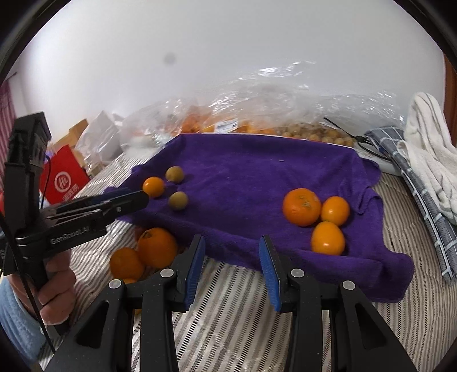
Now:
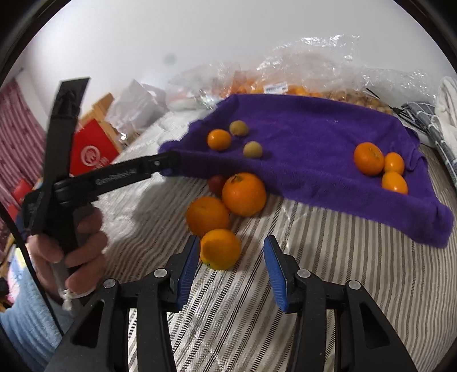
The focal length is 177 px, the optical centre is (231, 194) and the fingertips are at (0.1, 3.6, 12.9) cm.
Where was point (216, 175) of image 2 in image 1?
[140, 226]
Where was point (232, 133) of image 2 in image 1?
[167, 179]
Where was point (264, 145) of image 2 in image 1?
[194, 193]
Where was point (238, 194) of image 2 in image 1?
[147, 249]
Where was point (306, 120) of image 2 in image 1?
[249, 160]
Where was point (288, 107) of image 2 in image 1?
[233, 147]
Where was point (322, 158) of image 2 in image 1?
[249, 207]
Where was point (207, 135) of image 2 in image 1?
[143, 182]
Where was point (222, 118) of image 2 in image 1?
[167, 160]
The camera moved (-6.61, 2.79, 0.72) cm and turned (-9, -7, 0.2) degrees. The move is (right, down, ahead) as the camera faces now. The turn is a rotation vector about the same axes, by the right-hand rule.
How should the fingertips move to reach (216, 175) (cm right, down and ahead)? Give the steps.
Match in image 1: (140, 226)
Lens distortion: too large to triangulate
Depth ~ 19.7 cm
Right of the camera = (x - centre x) * depth / focal length = (216 - 231) * 19.7 / 177 = -1.7 cm
Down from the camera = (y - centre y) * depth / focal length = (175 - 194) * 19.7 / 177 = -2.1 cm
From the fingertips = (right, down, depth) - fingertips = (-1.7, -2.1, 19.7) - (0.1, 3.6, 12.9) = (-1.8, -5.7, 6.8) cm
Is that point where the fingertips would close? no
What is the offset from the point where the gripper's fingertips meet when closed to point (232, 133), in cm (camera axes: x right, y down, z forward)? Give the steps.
Match in image 1: (167, 179)
Lens distortion: too large to triangulate
Depth ~ 25.5 cm
Right of the camera ~ 0.2 cm
Down from the camera ~ -9.2 cm
From the fingertips = (right, down, depth) - fingertips = (0.2, -9.2, 25.5) - (0.1, 3.6, 12.9) = (0.1, -12.8, 12.6) cm
Is that point where the fingertips would close? no
